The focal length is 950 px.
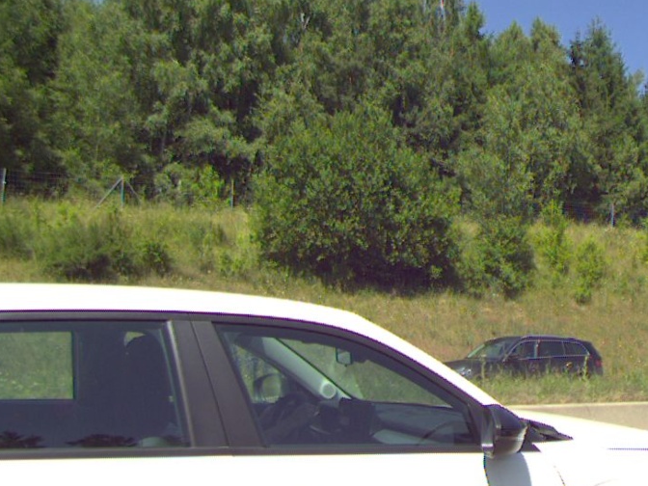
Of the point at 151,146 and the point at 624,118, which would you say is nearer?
the point at 151,146

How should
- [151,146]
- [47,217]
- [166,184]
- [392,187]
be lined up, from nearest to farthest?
[47,217]
[392,187]
[166,184]
[151,146]

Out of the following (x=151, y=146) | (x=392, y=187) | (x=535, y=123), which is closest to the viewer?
(x=392, y=187)

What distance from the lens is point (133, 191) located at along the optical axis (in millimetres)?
45534

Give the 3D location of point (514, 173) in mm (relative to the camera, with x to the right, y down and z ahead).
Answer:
(8694, -3045, 42876)

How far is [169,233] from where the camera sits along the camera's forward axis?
38359 mm

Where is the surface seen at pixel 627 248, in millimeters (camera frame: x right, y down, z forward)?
(15446, 217, 47175)

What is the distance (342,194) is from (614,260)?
1788 centimetres

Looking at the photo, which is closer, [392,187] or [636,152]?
[392,187]

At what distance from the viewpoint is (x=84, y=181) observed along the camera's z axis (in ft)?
143

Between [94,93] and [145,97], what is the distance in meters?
6.03

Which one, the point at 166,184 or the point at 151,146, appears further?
the point at 151,146

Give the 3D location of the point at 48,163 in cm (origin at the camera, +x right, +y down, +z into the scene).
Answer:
(-1257, -343, 4548)

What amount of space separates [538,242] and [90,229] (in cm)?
2216

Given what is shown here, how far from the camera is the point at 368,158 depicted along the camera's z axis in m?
38.4

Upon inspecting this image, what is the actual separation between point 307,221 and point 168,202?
7.33m

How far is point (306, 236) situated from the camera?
37.6m

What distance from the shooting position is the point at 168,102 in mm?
47286

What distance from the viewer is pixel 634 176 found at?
59.8m

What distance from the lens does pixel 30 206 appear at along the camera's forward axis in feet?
126

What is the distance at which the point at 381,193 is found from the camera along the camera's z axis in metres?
38.8

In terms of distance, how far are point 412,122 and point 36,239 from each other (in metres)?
25.0

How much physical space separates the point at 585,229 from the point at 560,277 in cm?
1055
